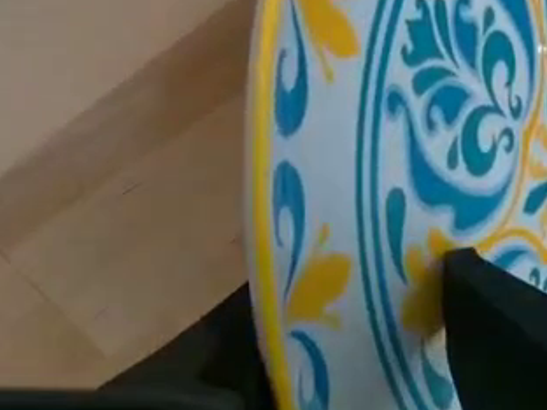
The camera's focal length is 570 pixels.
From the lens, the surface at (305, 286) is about 7.5 centimeters away.
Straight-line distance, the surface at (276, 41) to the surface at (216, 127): 7.1 centimeters.
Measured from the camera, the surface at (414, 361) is 9.4 centimeters away.
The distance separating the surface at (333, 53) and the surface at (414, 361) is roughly 5.2 centimeters.
